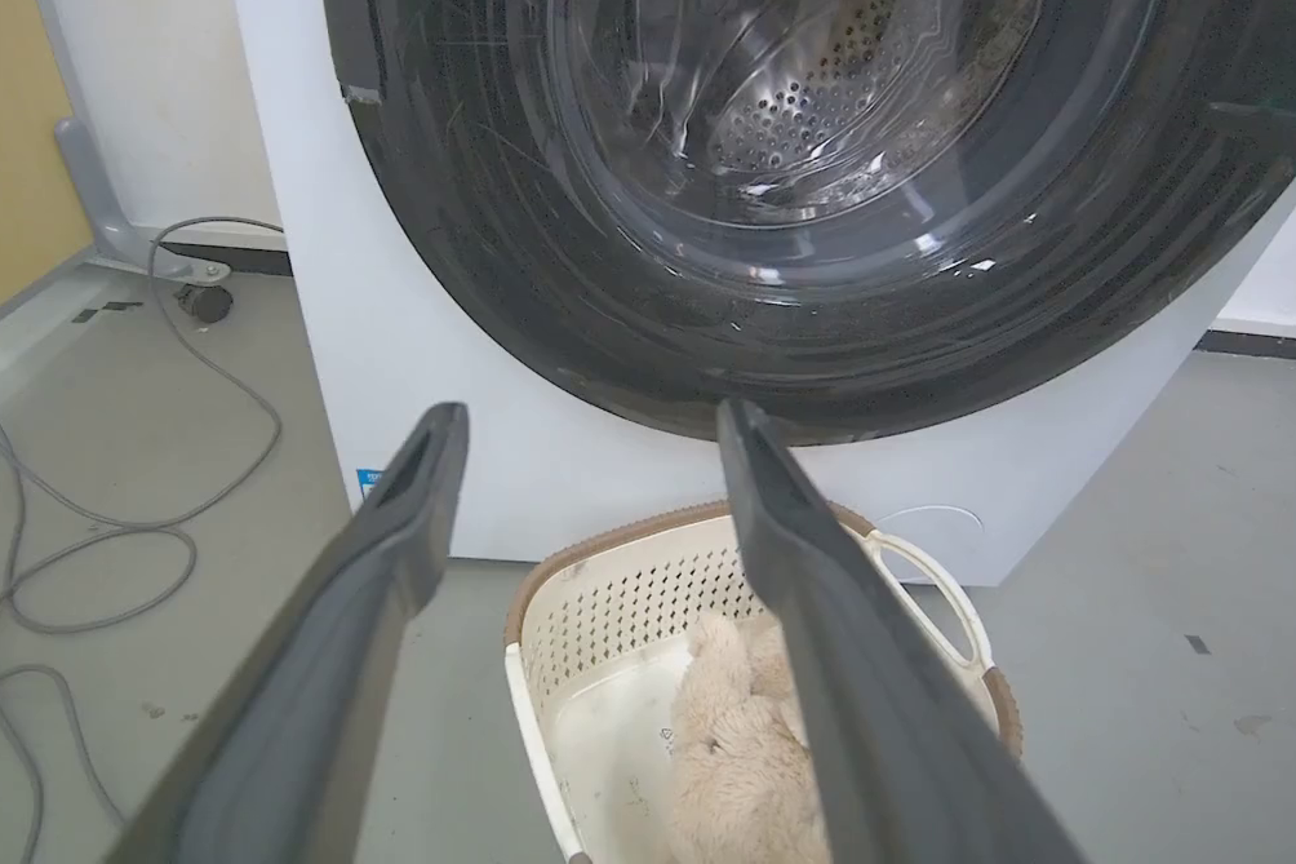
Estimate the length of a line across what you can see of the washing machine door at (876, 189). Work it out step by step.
Real span: about 48.4 cm
Opposite edges: (382, 189), (1283, 189)
Span in the image = 1283 - 382 = 901 px
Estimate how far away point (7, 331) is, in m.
0.81
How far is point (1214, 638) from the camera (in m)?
0.63
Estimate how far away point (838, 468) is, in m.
0.52
